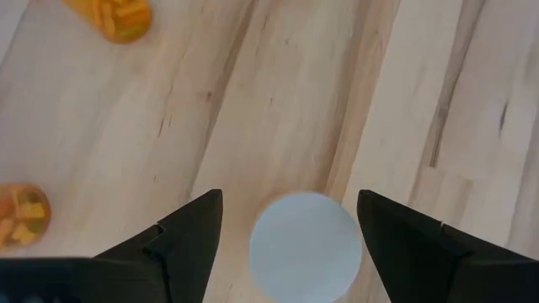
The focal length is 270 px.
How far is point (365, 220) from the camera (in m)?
0.100
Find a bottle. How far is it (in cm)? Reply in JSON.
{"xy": [25, 207], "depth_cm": 15.6}
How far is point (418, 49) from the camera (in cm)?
18.5
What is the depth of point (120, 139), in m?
0.171
